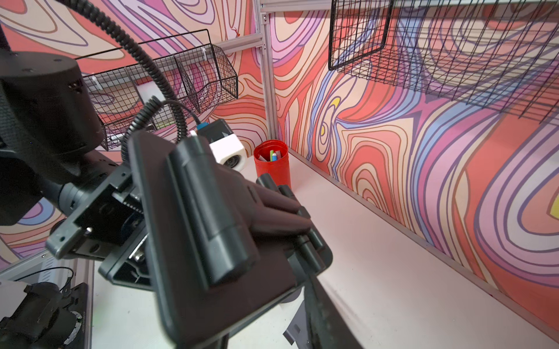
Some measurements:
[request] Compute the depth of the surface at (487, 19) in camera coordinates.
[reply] The surface at (487, 19) sits about 0.288 metres away.
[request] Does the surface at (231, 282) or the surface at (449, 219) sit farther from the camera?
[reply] The surface at (449, 219) is further.
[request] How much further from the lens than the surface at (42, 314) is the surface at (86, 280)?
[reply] by 0.155 metres
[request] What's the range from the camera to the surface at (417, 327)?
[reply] The camera is 0.368 metres from the surface at (417, 327).
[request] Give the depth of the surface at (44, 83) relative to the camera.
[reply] Maybe 0.130 metres.
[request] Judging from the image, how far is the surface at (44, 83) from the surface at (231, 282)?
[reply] Looks like 0.178 metres.
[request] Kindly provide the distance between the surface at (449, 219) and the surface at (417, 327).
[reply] Estimated: 0.228 metres.
